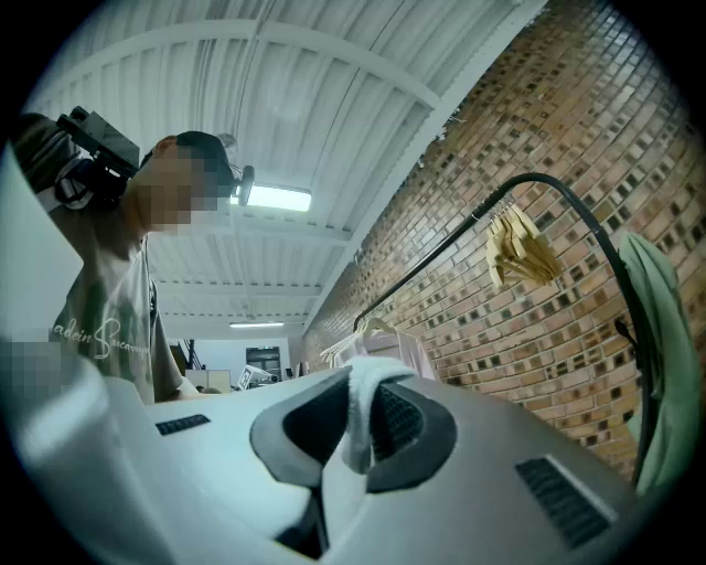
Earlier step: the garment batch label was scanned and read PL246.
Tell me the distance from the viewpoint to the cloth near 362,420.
about 0.08 m
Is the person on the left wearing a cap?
Yes, the person is wearing a dark cap.
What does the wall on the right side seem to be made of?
It seems to be made of bricks in mixed brown and tan tones.
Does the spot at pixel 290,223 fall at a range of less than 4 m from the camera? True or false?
true
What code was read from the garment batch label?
PL246
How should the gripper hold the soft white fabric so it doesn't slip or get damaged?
Pinch it gently but firmly
